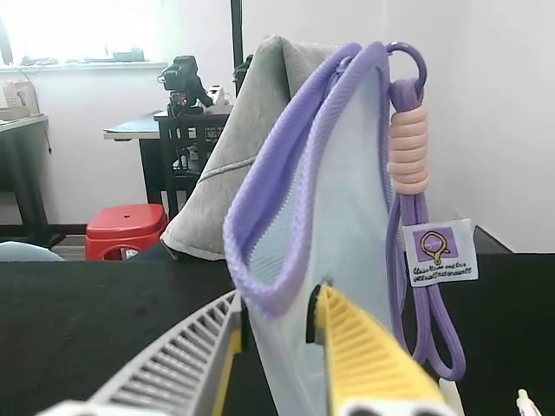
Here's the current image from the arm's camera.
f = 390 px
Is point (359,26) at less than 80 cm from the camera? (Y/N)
N
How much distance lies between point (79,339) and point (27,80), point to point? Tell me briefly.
Close to 219.6 cm.
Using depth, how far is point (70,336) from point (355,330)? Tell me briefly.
It's about 30.7 cm.
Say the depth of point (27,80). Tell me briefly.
Around 206.6 cm.
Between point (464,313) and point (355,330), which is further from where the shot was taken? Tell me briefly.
It's point (464,313).
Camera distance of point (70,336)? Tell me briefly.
33.1 cm or so.
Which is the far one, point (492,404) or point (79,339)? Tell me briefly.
Probably point (79,339).
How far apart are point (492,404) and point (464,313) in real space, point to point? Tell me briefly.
About 9.5 cm, straight-line.
